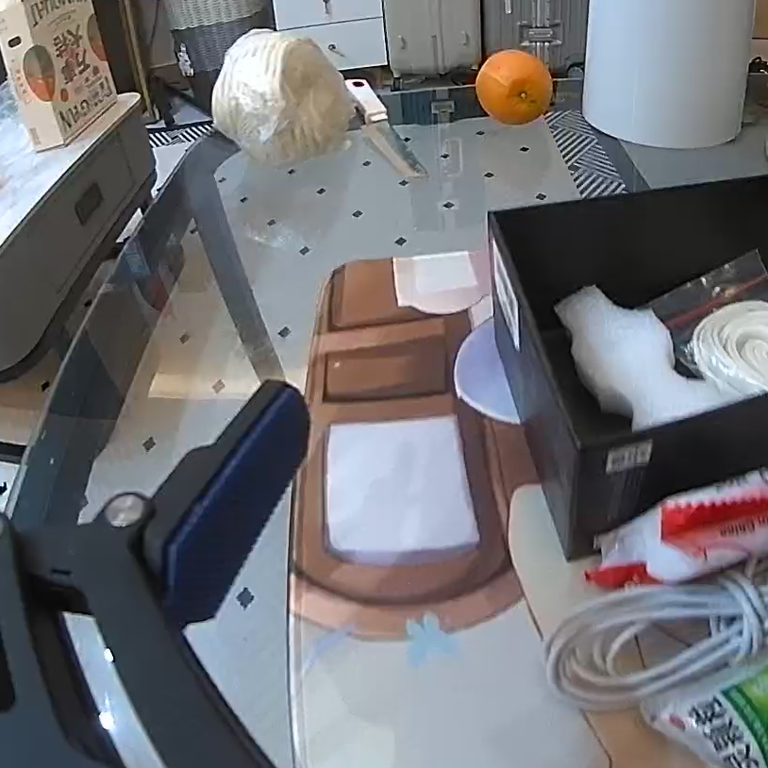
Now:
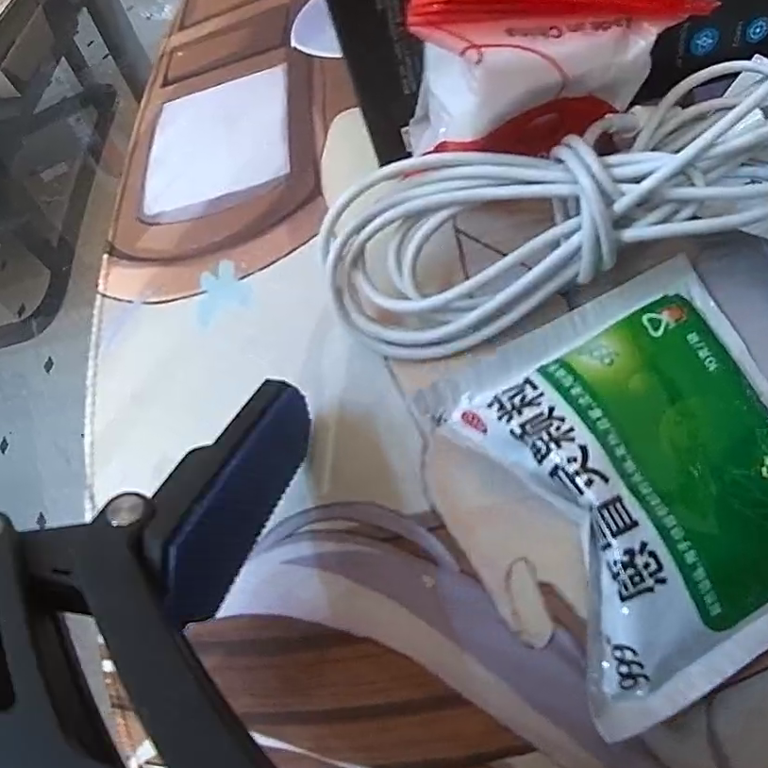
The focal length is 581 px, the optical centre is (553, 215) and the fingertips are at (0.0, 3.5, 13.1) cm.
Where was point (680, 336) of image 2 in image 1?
out of view
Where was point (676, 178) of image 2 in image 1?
out of view
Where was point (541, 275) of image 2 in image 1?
[711, 660]
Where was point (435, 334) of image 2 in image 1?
[629, 697]
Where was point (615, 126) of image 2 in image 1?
[766, 560]
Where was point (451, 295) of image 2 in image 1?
[643, 676]
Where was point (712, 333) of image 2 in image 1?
out of view
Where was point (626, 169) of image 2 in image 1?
out of view
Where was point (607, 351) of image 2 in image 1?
[767, 683]
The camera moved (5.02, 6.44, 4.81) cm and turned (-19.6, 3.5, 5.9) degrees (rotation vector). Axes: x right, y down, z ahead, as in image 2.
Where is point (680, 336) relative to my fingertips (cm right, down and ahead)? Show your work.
Match in image 1: out of view, so can't triangulate
Depth ≈ 11.7 cm
Right of the camera = (x - centre x) · depth / focal length = (680 - 553) · 11.7 / 581 = 2.6 cm
Down from the camera = (y - centre y) · depth / focal length = (336 - 215) · 11.7 / 581 = 2.4 cm
From the fingertips = (right, down, depth) - fingertips = (2.6, 2.4, 11.7) - (0.0, 3.5, 13.1) = (2.6, -1.1, -1.4) cm
Between the fingers? maybe
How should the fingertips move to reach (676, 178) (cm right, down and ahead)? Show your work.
Match in image 1: out of view, so can't triangulate
Depth ≈ 12.2 cm
Right of the camera = (x - centre x) · depth / focal length = (676 - 553) · 12.2 / 581 = 2.6 cm
Down from the camera = (y - centre y) · depth / focal length = (178 - 215) · 12.2 / 581 = -0.8 cm
From the fingertips = (right, down, depth) - fingertips = (2.6, -0.8, 12.2) - (0.0, 3.5, 13.1) = (2.6, -4.3, -0.9) cm
Between the fingers? no
